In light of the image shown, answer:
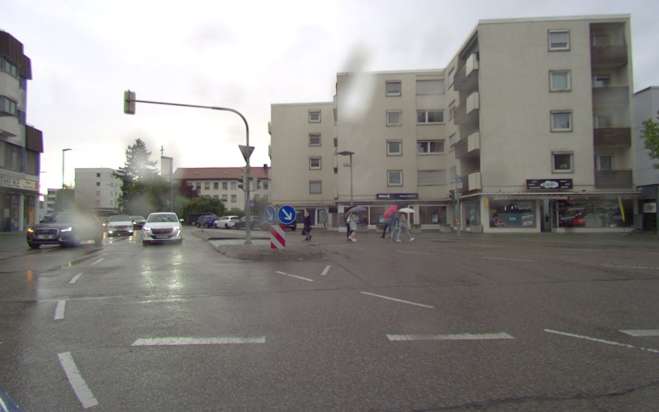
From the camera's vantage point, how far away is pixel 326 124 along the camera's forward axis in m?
46.0

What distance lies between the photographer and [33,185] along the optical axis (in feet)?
107

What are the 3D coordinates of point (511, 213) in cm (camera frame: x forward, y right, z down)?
(2738, 1235, 46)

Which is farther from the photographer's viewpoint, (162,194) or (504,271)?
(162,194)

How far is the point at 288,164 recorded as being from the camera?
46.0 meters

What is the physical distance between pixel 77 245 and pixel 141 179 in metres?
55.9

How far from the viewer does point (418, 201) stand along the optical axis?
1432 inches

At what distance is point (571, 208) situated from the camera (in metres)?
31.0

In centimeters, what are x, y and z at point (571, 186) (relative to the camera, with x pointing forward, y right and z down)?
(2734, 1627, -129)

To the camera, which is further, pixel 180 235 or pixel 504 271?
pixel 180 235

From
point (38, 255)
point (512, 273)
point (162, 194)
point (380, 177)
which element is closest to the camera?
point (512, 273)

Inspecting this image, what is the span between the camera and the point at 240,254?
11724 mm

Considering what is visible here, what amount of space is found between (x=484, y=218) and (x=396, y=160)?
37.0 feet

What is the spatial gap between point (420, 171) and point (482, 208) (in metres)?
9.67

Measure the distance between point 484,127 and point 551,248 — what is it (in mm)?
14608

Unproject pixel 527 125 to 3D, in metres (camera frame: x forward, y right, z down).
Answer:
(27.51, 13.50, -5.39)

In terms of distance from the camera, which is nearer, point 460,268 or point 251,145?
point 460,268

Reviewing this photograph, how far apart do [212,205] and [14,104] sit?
35.0 meters

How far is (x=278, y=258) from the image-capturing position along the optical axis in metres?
11.8

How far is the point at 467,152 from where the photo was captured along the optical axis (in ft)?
102

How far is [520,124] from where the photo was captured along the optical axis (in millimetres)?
27487

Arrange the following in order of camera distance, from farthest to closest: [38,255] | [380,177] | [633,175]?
[380,177] > [633,175] > [38,255]

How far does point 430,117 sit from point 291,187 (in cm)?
1712
